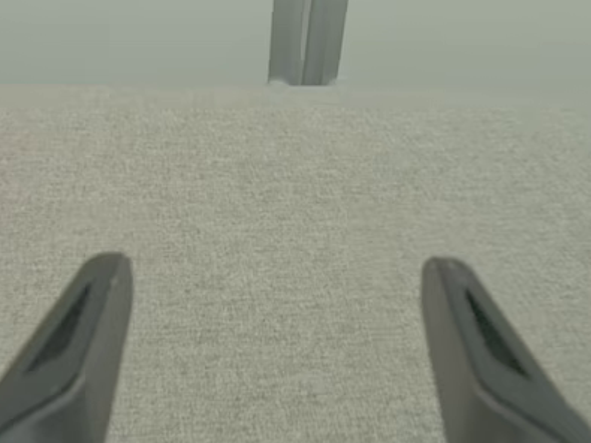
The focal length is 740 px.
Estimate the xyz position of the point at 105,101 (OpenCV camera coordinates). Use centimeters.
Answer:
(-10.7, -6.8, 40.8)

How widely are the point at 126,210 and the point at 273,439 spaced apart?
0.428ft

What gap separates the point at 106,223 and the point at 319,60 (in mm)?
521

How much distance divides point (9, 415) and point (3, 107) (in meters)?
0.350

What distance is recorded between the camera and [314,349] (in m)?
0.248

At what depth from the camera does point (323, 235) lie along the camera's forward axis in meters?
0.302

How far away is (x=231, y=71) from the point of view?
0.761m

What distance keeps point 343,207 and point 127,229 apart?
0.307 feet

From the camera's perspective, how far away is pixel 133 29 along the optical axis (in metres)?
0.715

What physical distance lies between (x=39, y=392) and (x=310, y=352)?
174 mm

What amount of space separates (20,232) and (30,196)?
0.028 metres

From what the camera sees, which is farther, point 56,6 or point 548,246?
point 56,6

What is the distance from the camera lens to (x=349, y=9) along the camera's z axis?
75.2cm

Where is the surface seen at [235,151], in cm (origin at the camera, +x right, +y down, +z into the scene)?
(-2.9, -3.4, 35.8)

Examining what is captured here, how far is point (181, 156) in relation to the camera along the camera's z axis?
13.80 inches

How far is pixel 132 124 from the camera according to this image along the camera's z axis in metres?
0.379

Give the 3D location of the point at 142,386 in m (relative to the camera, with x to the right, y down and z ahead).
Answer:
(-0.048, 0.052, 0.227)

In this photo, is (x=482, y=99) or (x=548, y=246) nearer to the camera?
(x=548, y=246)

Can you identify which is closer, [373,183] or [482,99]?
[373,183]

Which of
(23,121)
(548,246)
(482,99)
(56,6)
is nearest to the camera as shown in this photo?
(548,246)

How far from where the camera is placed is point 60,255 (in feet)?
0.903

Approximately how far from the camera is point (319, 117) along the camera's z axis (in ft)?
1.337

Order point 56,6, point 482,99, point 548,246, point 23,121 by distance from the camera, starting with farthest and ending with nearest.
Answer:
point 56,6
point 482,99
point 23,121
point 548,246
